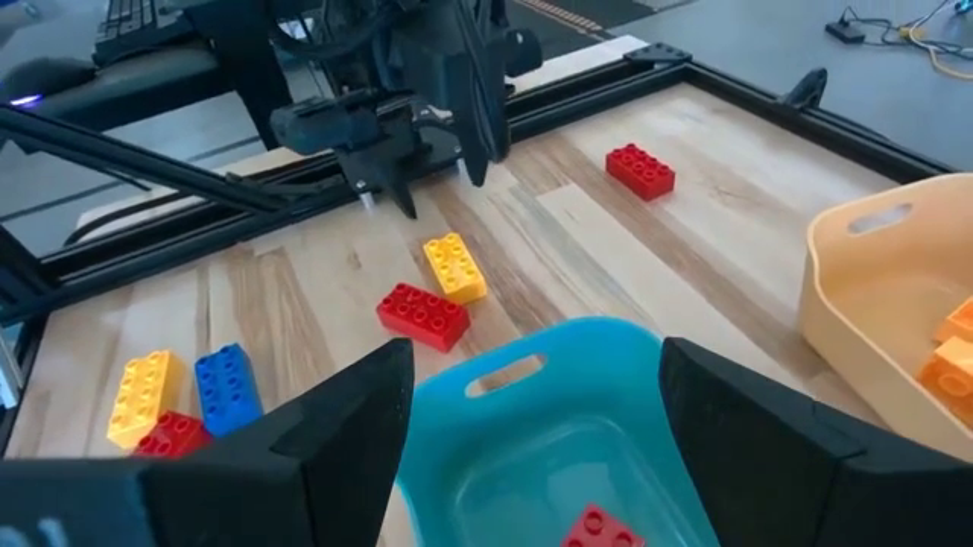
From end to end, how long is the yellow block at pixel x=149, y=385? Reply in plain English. The estimated length of the yellow block at pixel x=149, y=385 is 0.07 m.
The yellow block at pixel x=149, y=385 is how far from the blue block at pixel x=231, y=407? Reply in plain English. A straight line from the blue block at pixel x=231, y=407 to the yellow block at pixel x=149, y=385 would be 0.07 m long.
